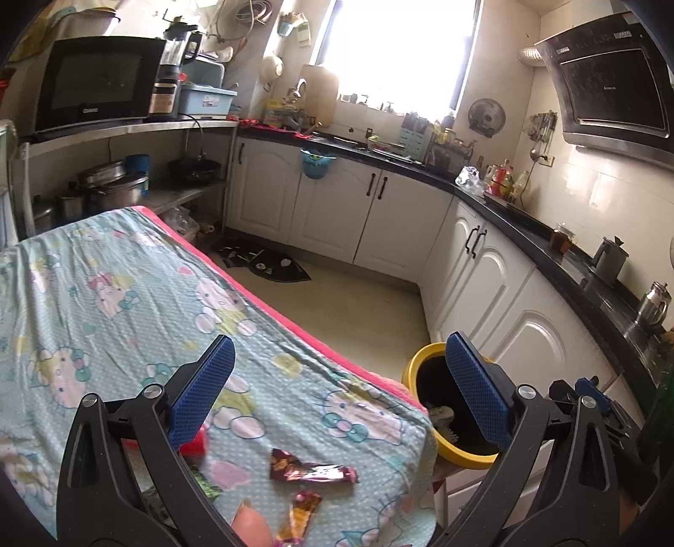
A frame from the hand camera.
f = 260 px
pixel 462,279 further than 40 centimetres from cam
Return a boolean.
true
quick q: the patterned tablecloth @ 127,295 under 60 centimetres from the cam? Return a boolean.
true
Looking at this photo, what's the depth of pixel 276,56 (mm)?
Somewhere near 1361 millimetres.
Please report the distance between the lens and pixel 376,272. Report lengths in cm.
Pixel 376,272 sits about 157.9 centimetres away.
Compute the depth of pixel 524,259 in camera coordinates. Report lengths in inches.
23.6 inches, roughly.
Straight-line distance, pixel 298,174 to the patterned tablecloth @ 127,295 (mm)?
Just about 1196 millimetres.
